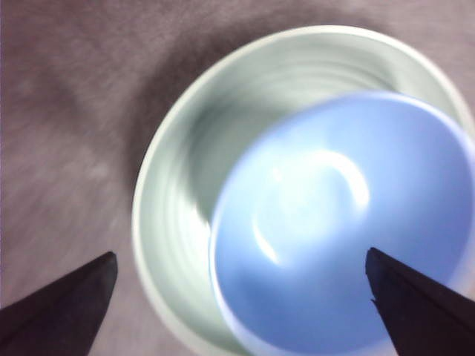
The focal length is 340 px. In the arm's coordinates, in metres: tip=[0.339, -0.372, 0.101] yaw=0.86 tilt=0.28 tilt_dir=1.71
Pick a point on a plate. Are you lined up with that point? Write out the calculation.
Plate: pixel (185, 193)
Going straight down, the gripper lands at: (228, 225)
Offset right in the image ≈ -0.020 m
Offset up in the image ≈ 0.013 m
Image right, in the arm's axes = (cos(yaw), sin(yaw)) = (cos(0.86), sin(0.86)) = (0.652, 0.758)
Image up, in the arm's axes = (-sin(yaw), cos(yaw)) = (-0.758, 0.652)
Move = offset right × image right + offset up × image up = -0.020 × (0.652, 0.758) + 0.013 × (-0.758, 0.652) = (-0.023, -0.007) m
Target = tip + move = (0.339, -0.372) + (-0.023, -0.007) = (0.316, -0.379) m
Length of the move = √((-0.023)² + (-0.007)²) = 0.024 m
Lined up (within 0.02 m)? 0.024 ≥ 0.02, so no
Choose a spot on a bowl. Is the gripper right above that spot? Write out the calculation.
Bowl: pixel (334, 237)
Going straight down, the gripper lands at: (228, 225)
Offset right in the image ≈ 0.070 m
Offset up in the image ≈ -0.020 m
Image right, in the arm's axes = (cos(yaw), sin(yaw)) = (cos(0.86), sin(0.86)) = (0.652, 0.758)
Image up, in the arm's axes = (-sin(yaw), cos(yaw)) = (-0.758, 0.652)
Move = offset right × image right + offset up × image up = 0.070 × (0.652, 0.758) + (-0.020) × (-0.758, 0.652) = (0.061, 0.040) m
Target = tip + move = (0.339, -0.372) + (0.061, 0.040) = (0.400, -0.332) m
Length of the move = √(0.061² + 0.040²) = 0.073 m
Lined up (within 0.02 m)? 0.073 ≥ 0.02, so no
